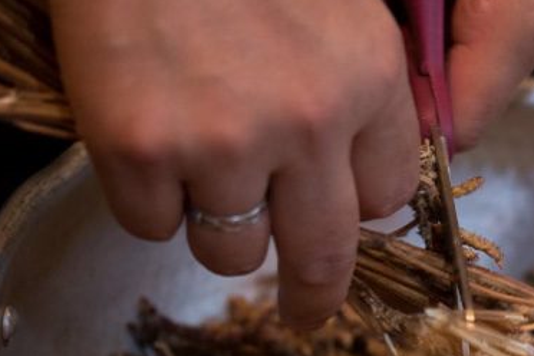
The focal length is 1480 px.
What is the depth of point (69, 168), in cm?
44.5
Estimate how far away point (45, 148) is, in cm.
48.9
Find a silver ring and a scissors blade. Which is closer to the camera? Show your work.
Silver ring: pixel (228, 218), depth ≈ 37.2 cm
Scissors blade: pixel (452, 224), depth ≈ 41.6 cm
Depths: 37.2 < 41.6
Closer: silver ring
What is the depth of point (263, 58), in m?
0.351
